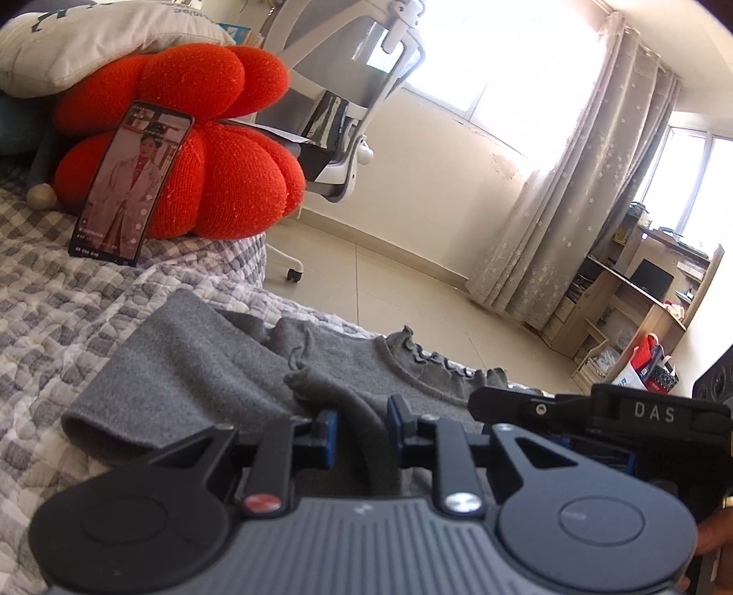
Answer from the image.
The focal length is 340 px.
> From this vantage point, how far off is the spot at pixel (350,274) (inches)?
65.3
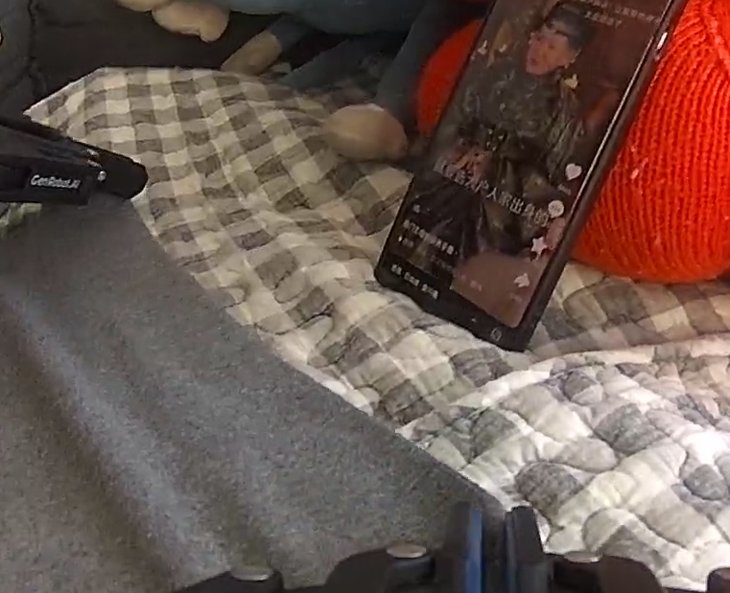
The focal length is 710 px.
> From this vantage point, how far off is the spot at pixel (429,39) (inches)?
19.0
